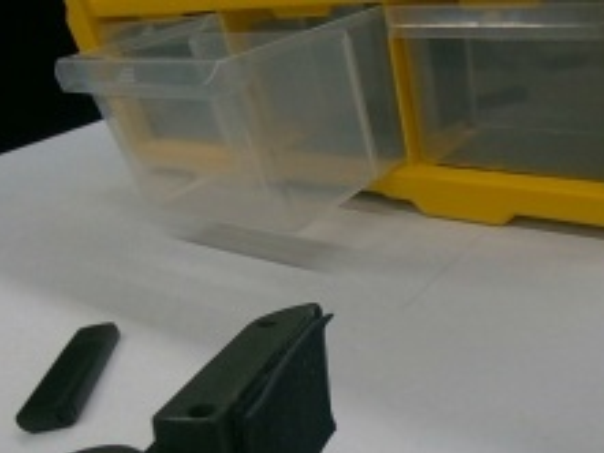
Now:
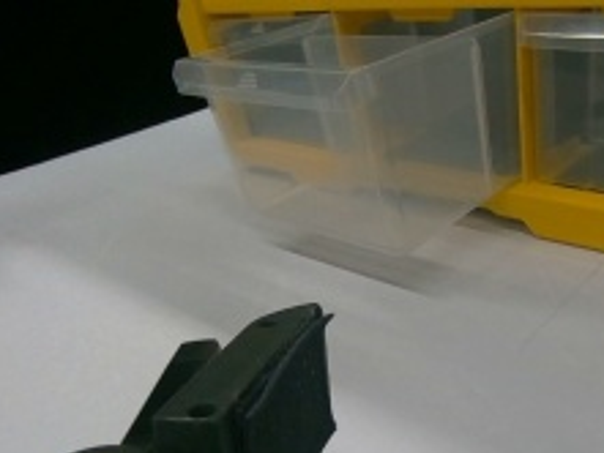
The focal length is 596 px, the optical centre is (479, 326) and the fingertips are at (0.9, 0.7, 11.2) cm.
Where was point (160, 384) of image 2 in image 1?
[57, 367]
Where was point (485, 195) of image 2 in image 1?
[371, 177]
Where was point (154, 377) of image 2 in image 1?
[52, 361]
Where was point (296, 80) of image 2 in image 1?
[173, 71]
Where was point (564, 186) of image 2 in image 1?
[447, 166]
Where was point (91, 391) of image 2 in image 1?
out of view
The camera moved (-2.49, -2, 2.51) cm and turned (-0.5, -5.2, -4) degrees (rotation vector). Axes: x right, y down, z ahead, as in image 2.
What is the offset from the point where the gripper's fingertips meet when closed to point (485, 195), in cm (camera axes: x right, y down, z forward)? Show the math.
In image 1: (371, 177)
Lens distortion: small
Without the rotation = (371, 177) rotated by (0.5, 5.2, 4) degrees = (437, 168)
Parallax in x = 437 − 485 = -48 px
Pixels from centre = 437 − 479 = -42 px
Depth = (focal length × move right − pixels from centre × move ahead) / parallax = (596 × (-2.49) − (-42) × 2.51) / (-48) = (-1484.04 − (-105.42)) / (-48) = -1378.62 / (-48) = 28.7 cm
Right of the camera = (x − centre x) × depth / focal length = (485 − 479) × 28.7 / 596 = 0.3 cm
Down from the camera = (y − centre y) × depth / focal length = (195 − 326) × 28.7 / 596 = -6.3 cm
Offset = (right, down, depth) − fingertips = (0.3, -6.3, 28.7) − (0.9, 0.7, 11.2) = (-0.6, -7.0, 17.5) cm
Would the fingertips close on that exact spot? no
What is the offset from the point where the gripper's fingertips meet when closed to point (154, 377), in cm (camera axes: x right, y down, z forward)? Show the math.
In image 1: (52, 361)
Lens distortion: small
Without the rotation = (52, 361) rotated by (0.5, 5.2, 4) degrees = (128, 328)
Parallax in y = 328 − 377 = -49 px
Pixels from centre = 328 − 326 = 2 px
Depth = (focal length × move down − pixels from centre × move ahead) / parallax = (596 × (-2) − 2 × 2.51) / (-49) = (-1192 − 5.02) / (-49) = -1197.02 / (-49) = 24.4 cm
Right of the camera = (x − centre x) × depth / focal length = (154 − 479) × 24.4 / 596 = -13.3 cm
Down from the camera = (y − centre y) × depth / focal length = (377 − 326) × 24.4 / 596 = 2.1 cm
Offset = (right, down, depth) − fingertips = (-13.3, 2.1, 24.4) − (0.9, 0.7, 11.2) = (-14.2, 1.4, 13.2) cm
Would the fingertips close on that exact spot? no
